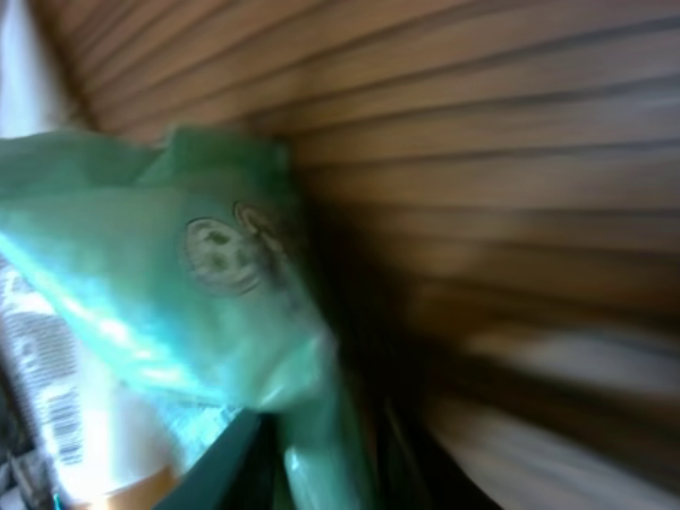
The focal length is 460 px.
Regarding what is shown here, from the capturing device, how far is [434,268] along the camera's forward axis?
0.09 meters

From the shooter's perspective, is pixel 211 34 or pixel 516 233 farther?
pixel 211 34

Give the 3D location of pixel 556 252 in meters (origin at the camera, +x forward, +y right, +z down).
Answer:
(0.070, 0.033, 0.000)

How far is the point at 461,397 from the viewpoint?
9.4 centimetres

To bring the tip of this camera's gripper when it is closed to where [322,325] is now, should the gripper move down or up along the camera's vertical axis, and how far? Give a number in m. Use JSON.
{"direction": "up", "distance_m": 0.022}

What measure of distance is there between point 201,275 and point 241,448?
0.097 ft

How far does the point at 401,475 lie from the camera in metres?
0.07

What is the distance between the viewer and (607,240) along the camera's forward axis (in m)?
0.07

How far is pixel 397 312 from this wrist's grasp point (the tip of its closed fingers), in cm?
2.7

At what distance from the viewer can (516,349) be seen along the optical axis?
0.08m

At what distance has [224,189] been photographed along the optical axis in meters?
0.09

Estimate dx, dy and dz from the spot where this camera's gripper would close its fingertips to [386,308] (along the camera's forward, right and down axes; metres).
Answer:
(0.003, 0.013, -0.023)

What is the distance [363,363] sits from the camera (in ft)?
0.35

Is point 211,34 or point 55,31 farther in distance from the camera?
point 55,31

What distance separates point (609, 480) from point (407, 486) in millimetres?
39

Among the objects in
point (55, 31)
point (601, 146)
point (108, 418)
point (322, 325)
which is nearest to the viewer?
point (601, 146)

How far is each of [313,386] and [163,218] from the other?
4.0 centimetres

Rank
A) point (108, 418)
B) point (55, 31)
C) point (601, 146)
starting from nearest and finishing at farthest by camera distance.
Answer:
point (601, 146)
point (55, 31)
point (108, 418)

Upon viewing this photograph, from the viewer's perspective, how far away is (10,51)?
175 mm

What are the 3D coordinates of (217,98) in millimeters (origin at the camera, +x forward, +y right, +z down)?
(108, -29, -37)

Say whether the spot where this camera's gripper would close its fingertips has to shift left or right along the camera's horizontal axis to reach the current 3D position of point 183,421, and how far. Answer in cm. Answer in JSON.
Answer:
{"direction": "left", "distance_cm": 3.1}

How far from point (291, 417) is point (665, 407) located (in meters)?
0.06

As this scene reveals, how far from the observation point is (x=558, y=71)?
0.201 ft

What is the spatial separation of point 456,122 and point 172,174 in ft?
0.17

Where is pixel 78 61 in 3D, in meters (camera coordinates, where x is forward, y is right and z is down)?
(0.147, -0.086, -0.064)

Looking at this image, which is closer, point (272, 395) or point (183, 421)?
point (272, 395)

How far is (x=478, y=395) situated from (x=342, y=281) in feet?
0.12
